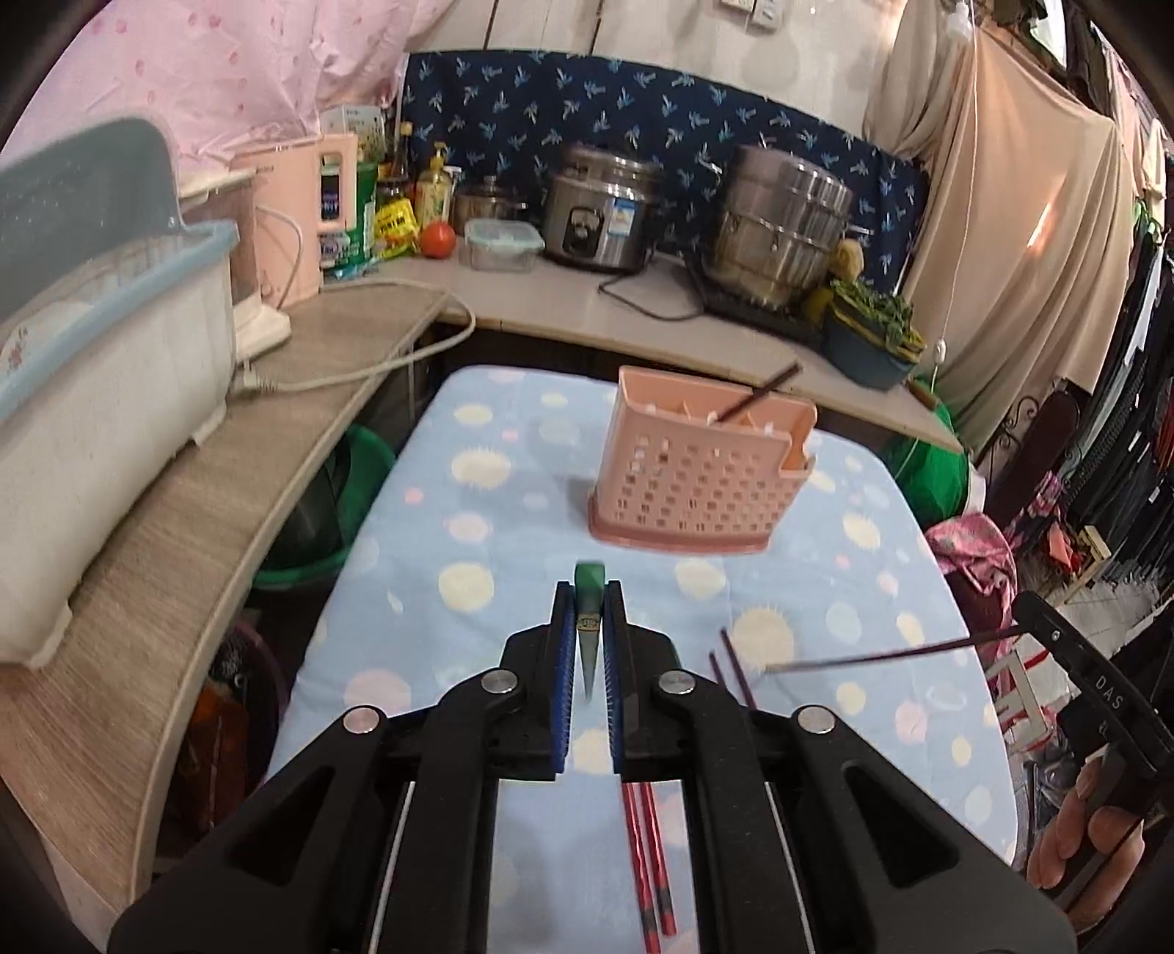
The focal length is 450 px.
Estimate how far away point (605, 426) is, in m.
0.550
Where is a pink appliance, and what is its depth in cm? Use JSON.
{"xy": [287, 190], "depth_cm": 40.7}
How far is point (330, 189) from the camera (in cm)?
50.3
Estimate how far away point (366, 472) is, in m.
0.678
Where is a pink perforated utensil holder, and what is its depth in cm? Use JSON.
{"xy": [682, 481], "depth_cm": 36.4}
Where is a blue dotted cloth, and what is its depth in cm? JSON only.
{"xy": [470, 534], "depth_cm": 38.9}
